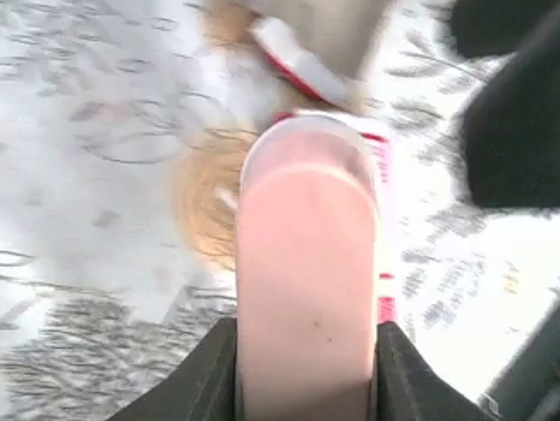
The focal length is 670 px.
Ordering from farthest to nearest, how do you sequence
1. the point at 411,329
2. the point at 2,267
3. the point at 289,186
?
the point at 411,329
the point at 2,267
the point at 289,186

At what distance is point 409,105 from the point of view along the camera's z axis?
0.751 ft

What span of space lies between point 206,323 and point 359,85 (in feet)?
0.30

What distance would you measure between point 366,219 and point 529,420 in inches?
7.70

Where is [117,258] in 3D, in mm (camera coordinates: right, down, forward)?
(-42, 13, 178)

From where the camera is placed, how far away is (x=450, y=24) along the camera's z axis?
0.15m

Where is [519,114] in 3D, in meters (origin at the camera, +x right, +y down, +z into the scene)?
(0.026, -0.011, 0.073)

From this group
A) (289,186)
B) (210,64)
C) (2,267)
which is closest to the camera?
(289,186)

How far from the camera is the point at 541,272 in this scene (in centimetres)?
24.8

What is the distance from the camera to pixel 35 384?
16.5 centimetres

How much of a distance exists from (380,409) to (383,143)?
0.419 ft

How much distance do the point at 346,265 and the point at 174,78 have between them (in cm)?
11.0

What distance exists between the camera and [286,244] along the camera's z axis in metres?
0.10

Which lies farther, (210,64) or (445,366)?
(445,366)

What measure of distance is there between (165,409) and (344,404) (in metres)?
0.03

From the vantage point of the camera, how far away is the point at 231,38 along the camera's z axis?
201 millimetres

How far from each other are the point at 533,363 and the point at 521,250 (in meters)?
0.05

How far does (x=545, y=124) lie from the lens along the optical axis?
0.237ft

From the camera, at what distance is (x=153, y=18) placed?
7.55 inches

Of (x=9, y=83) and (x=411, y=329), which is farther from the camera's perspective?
(x=411, y=329)

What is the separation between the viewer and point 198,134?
193mm

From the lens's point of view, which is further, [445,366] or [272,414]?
[445,366]

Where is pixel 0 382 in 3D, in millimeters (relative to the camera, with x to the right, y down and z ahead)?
(-67, 41, 162)
